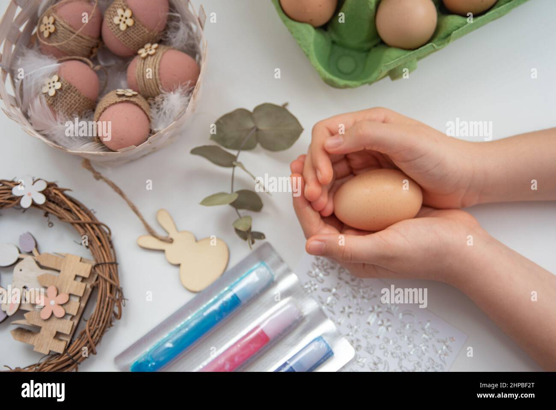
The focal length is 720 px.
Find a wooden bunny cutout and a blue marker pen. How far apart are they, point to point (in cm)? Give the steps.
Wooden bunny cutout: pixel (189, 254), depth: about 49.8 cm
Blue marker pen: pixel (205, 318), depth: about 48.2 cm
Gap in the image plane: about 4.4 cm
Depth gap = 49.8 - 48.2 = 1.6 cm
Distance = sqrt(gap in the image plane^2 + depth gap^2) = sqrt(4.4^2 + 1.6^2) = 4.7 cm
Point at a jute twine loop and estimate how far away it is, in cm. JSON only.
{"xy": [125, 198], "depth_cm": 49.9}
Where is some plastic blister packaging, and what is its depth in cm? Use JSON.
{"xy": [243, 326], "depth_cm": 49.1}
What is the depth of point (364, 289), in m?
0.495
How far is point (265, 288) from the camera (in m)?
0.493
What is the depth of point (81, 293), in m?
0.481
